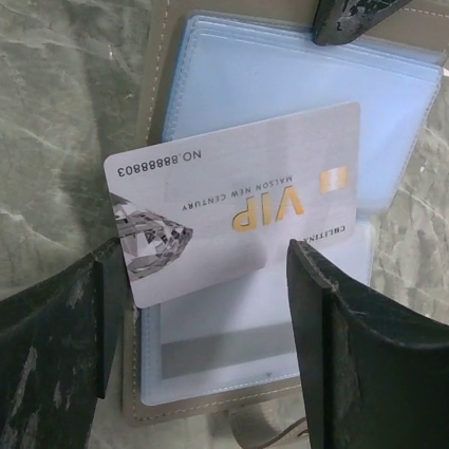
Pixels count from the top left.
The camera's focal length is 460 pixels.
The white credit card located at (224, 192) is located 0.02 metres from the end effector's fingertips.
